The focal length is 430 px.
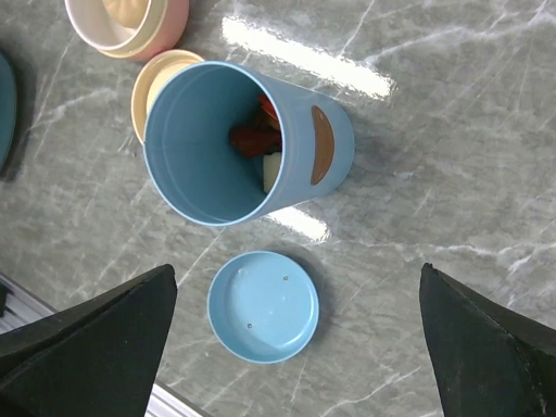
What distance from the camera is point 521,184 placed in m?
0.337

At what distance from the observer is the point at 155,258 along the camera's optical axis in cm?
51.2

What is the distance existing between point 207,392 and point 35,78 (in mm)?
439

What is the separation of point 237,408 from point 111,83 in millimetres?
402

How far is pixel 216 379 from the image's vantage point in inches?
19.68

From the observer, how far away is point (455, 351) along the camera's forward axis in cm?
10.7

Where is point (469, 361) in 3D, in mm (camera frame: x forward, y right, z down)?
(97, 46, 36)

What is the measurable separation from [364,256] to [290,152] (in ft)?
0.584

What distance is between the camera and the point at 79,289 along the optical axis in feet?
1.885

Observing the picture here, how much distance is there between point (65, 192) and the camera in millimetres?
559

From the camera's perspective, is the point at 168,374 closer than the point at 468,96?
No

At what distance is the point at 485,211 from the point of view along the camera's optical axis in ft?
1.153

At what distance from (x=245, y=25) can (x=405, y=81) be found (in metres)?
0.167

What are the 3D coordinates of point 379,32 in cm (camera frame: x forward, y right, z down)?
(37.0, 8.9, -15.4)

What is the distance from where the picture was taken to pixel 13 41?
1.833 feet

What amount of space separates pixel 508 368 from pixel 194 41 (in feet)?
1.449

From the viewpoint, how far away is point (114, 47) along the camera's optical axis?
1.394 ft

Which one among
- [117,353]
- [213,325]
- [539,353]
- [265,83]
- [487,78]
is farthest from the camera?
[213,325]

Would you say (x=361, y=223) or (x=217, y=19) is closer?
(x=361, y=223)

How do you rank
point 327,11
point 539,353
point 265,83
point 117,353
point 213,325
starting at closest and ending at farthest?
point 539,353
point 117,353
point 265,83
point 327,11
point 213,325

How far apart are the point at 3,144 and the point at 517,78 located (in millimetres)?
586

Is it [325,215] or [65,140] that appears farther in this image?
[65,140]

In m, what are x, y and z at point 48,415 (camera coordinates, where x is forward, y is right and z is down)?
(0.081, -0.043, 0.039)
